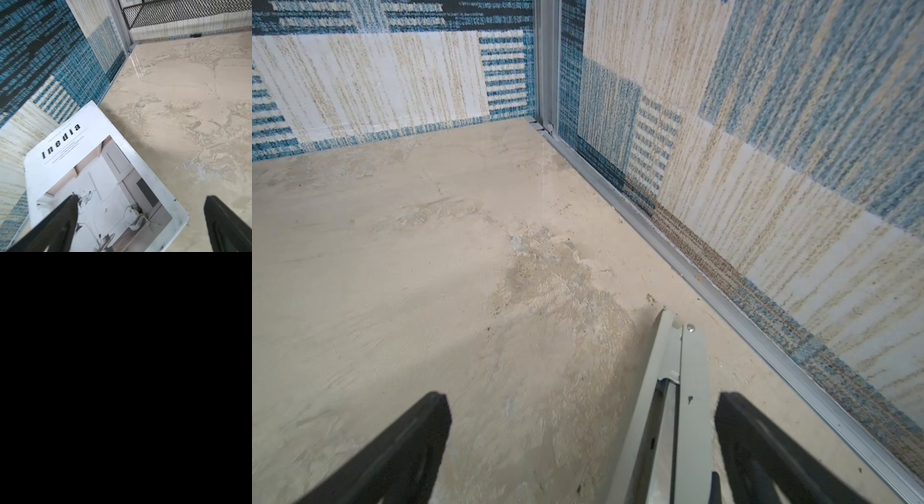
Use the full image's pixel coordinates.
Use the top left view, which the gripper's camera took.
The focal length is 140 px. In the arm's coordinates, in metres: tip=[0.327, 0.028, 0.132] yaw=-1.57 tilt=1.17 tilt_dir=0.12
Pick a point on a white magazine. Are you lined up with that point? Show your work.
White magazine: pixel (88, 170)
Where the gripper would land if lowered straight down: (164, 219)
Error right in the image ≈ -0.112 m
Error up in the image ≈ 0.064 m
Image right, in the arm's axes = (cos(yaw), sin(yaw)) = (cos(-1.57), sin(-1.57)) = (0.001, -1.000)
Image up, in the arm's axes = (-sin(yaw), cos(yaw)) = (1.000, 0.001)
Move = error right × image right + error up × image up = -0.112 × (0.001, -1.000) + 0.064 × (1.000, 0.001) = (0.064, 0.112) m
Goal = tip + move = (0.327, 0.028) + (0.064, 0.112) = (0.391, 0.140) m
Distance to move = √(0.064² + 0.112²) = 0.129 m
Lined up (within 0.02 m)? 0.129 ≥ 0.02, so no
